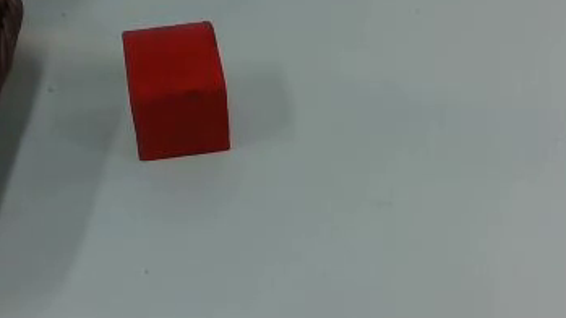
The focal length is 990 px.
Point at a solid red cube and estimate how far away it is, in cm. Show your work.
Location: (174, 72)
Edge pixels: (169, 27), (185, 155)
Span in pixels = sqrt((185 - 169)**2 + (155 - 27)**2) = 129 px
Real span ~ 6.6 cm
Depth = focal length * real span / span in pixels = 990 * 6.6 / 129 = 50.7 cm
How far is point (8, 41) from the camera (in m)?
0.492
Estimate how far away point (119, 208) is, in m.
0.497
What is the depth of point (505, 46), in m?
0.561
